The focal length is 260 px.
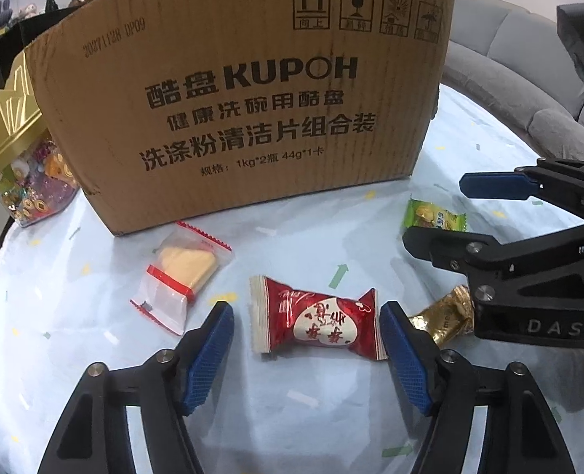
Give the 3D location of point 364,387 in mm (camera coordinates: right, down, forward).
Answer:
(32, 69, 100)

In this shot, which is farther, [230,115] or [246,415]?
[230,115]

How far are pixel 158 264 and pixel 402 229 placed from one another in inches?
5.87

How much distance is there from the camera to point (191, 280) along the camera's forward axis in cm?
12.9

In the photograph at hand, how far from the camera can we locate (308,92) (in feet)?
0.376

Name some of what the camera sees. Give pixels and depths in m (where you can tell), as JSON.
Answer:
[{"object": "red wrapped snack", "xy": [316, 321], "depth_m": 0.105}, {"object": "cardboard box", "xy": [241, 91], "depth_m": 0.108}, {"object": "green packet", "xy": [433, 215], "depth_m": 0.143}, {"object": "gold foil candy", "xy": [445, 323], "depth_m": 0.109}, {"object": "gold-lidded candy jar", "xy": [22, 162]}]

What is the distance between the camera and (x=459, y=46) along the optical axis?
726 millimetres

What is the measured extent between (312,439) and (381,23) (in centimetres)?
19.4

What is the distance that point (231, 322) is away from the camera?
0.117m

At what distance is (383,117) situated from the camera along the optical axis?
5.29 inches

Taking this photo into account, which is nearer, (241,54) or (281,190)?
(241,54)

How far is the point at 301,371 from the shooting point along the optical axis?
0.108 meters

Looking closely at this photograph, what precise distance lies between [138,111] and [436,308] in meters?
0.180

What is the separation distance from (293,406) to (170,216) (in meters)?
0.134

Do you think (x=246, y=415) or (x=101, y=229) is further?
(x=101, y=229)

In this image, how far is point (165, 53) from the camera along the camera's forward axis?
0.082m

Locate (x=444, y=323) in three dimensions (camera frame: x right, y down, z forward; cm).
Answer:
(7.7, 4.4, 10.9)

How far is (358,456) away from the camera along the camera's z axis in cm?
8.0
